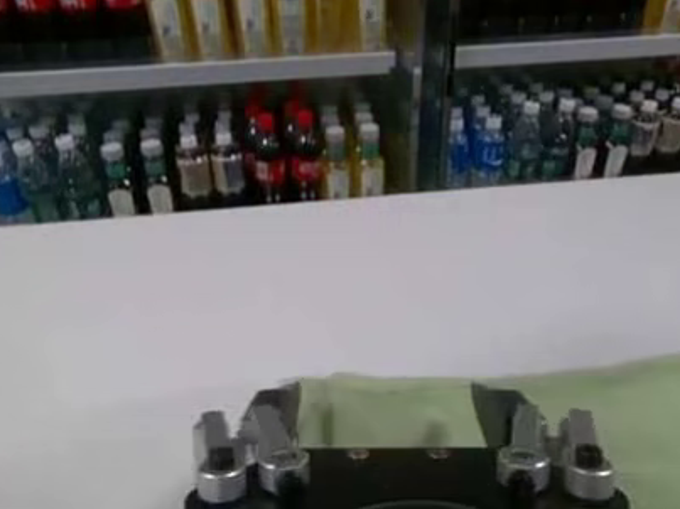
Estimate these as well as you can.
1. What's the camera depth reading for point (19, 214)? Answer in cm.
Measured from the camera, point (19, 214) is 108.9 cm away.
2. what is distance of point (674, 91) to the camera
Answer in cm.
Point (674, 91) appears at a camera distance of 128.0 cm.
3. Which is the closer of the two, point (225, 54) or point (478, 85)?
Depth-wise, of point (225, 54) and point (478, 85), the nearer is point (225, 54).
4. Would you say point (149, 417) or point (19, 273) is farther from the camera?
Of point (149, 417) and point (19, 273), the one with the larger depth is point (19, 273).
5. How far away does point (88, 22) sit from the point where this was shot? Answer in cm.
The range from the camera to point (88, 22) is 96.1 cm.
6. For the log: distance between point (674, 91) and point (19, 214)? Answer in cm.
The direct distance between point (674, 91) and point (19, 214) works out to 144.8 cm.
